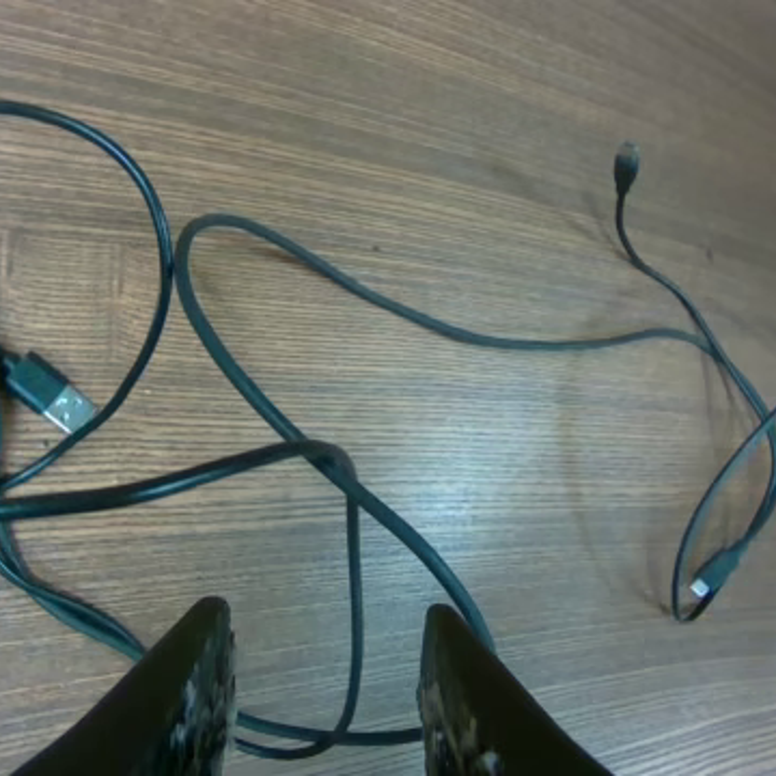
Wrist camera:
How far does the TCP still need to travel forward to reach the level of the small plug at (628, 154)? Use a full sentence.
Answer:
The axial distance from the jaws to the small plug at (628, 154) is 33.0 centimeters.
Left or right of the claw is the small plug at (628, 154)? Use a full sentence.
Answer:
Relative to the end effector, the small plug at (628, 154) falls on the right.
